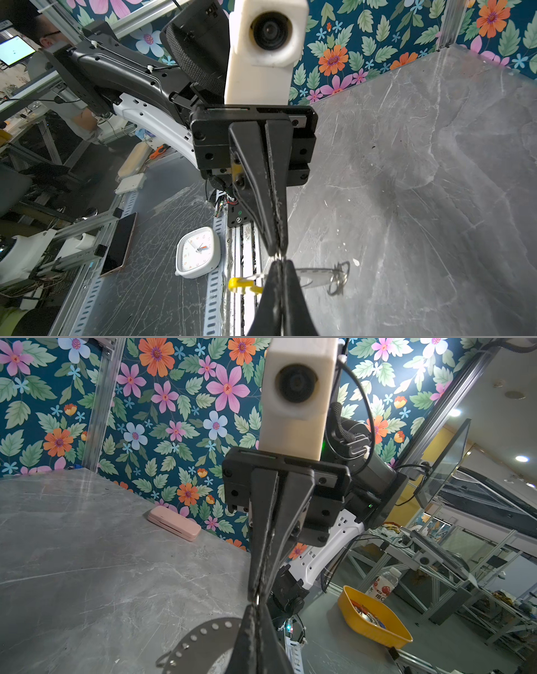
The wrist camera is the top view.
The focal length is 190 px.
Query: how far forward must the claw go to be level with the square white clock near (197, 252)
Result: 23.7 cm.
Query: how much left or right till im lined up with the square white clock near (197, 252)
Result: Just about 18.8 cm left.
